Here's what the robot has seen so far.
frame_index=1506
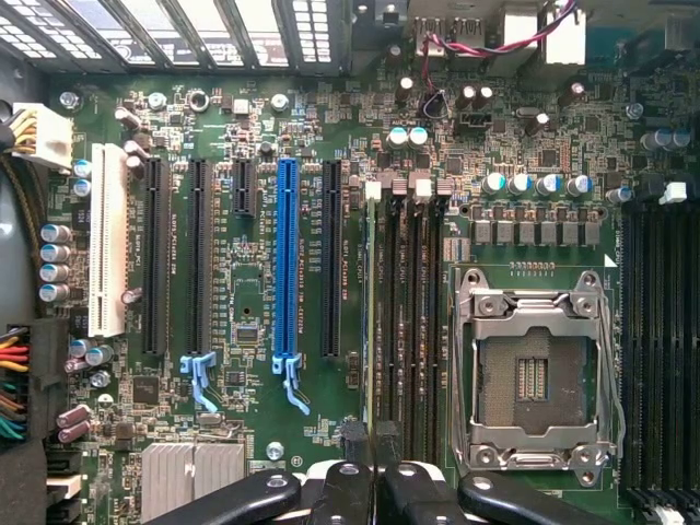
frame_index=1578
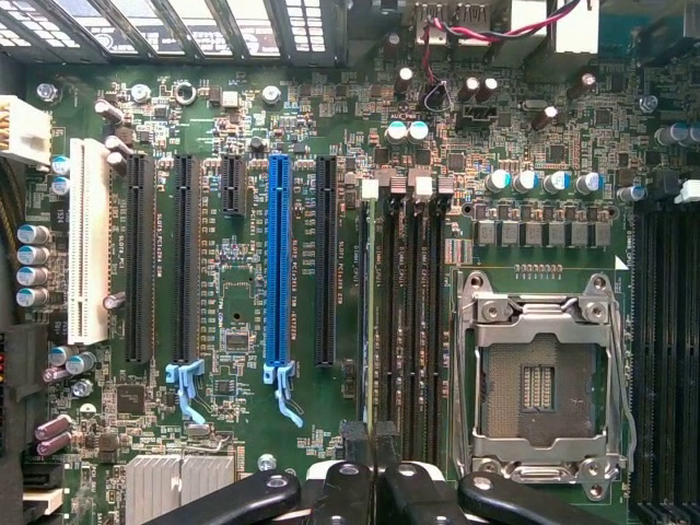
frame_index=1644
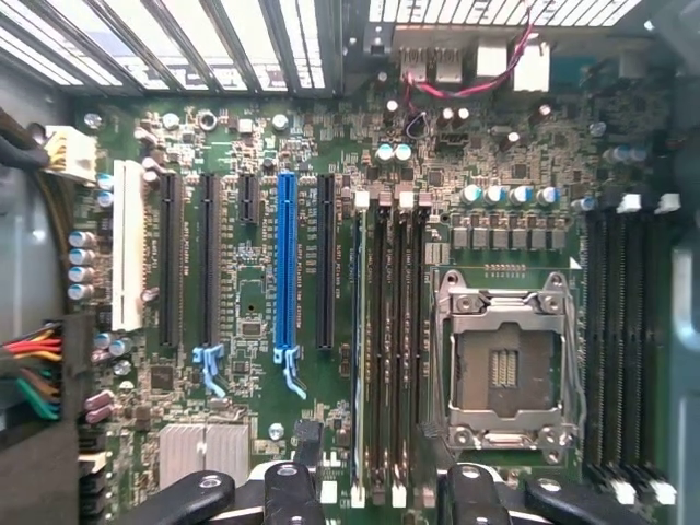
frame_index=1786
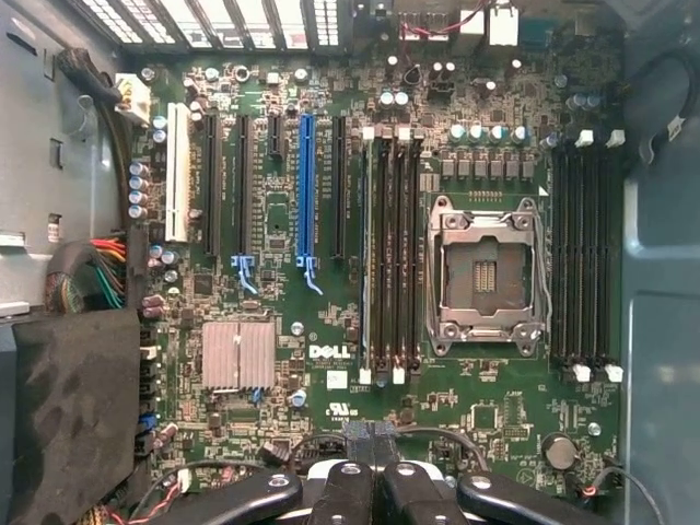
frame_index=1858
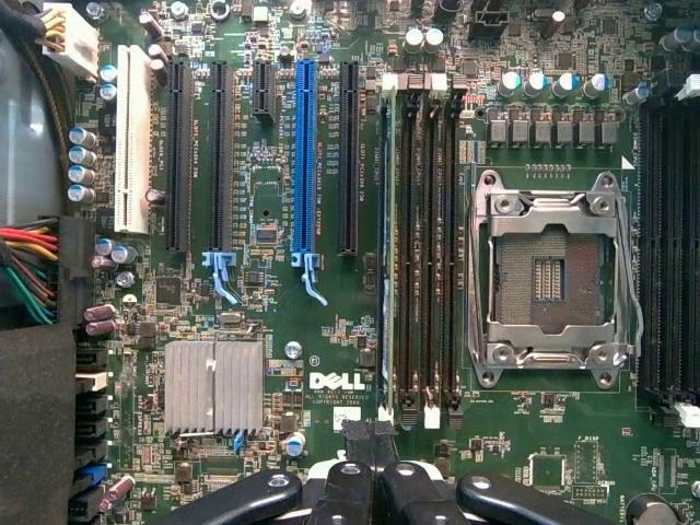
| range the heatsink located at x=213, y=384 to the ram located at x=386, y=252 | 10cm |
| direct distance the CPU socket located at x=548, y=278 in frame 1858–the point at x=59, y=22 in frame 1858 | 25cm |
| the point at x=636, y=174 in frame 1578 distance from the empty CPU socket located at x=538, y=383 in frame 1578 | 11cm |
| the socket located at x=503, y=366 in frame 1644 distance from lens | 23cm |
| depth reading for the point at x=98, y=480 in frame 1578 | 19cm |
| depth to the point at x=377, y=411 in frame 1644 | 23cm |
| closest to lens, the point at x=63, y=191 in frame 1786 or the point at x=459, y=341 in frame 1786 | The point at x=63, y=191 in frame 1786 |
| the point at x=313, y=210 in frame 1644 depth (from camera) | 23cm |
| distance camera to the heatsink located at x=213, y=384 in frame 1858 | 20cm |
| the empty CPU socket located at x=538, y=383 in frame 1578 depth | 19cm |
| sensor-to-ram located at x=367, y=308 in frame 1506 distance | 20cm |
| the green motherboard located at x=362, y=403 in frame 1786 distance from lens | 28cm |
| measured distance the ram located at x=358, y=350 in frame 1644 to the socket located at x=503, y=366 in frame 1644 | 8cm |
